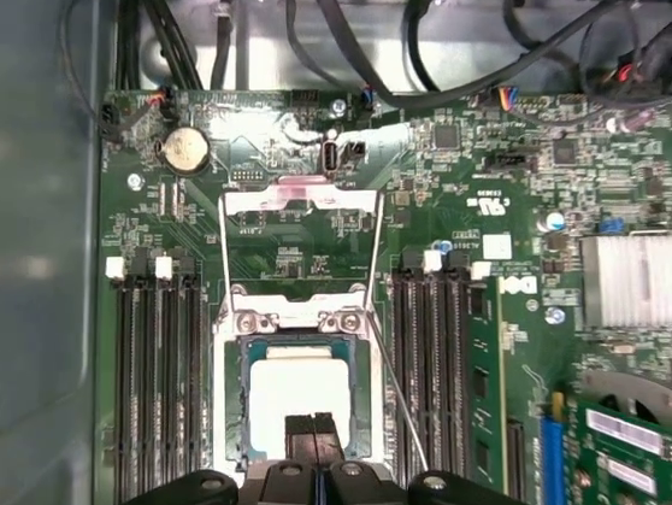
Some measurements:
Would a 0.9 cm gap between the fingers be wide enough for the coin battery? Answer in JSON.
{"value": false}
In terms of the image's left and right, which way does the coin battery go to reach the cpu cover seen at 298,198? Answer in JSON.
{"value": "right"}
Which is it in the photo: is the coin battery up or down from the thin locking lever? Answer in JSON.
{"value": "up"}
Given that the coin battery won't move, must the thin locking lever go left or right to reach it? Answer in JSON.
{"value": "left"}
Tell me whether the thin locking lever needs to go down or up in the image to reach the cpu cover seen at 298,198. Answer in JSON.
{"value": "up"}
